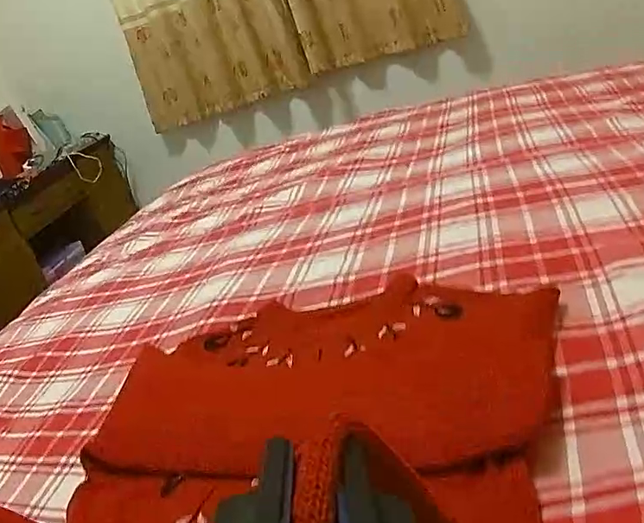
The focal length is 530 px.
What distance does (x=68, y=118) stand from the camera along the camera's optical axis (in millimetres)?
2633

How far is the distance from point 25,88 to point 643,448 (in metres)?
3.194

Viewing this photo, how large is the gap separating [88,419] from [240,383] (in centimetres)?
20.0

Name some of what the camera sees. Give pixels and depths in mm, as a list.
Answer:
- sweater [387,377]: 405 mm
- cluttered wooden desk [7,256]: 1883 mm

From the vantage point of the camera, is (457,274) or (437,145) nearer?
(457,274)

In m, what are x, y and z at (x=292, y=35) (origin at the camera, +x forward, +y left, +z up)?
(2.120, 0.119, 0.969)

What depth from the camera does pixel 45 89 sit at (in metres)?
2.573

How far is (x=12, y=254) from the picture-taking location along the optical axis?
6.261 ft

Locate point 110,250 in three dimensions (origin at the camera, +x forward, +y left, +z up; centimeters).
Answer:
(112.8, 47.4, 3.2)

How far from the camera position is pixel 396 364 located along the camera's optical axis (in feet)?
1.371

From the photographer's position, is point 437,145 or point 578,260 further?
point 437,145

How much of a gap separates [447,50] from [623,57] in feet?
2.516

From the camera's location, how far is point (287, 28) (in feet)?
6.914

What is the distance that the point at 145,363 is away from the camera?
0.522 metres

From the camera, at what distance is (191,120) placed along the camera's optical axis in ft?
8.009

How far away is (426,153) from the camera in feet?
3.107

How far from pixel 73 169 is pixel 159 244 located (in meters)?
1.636
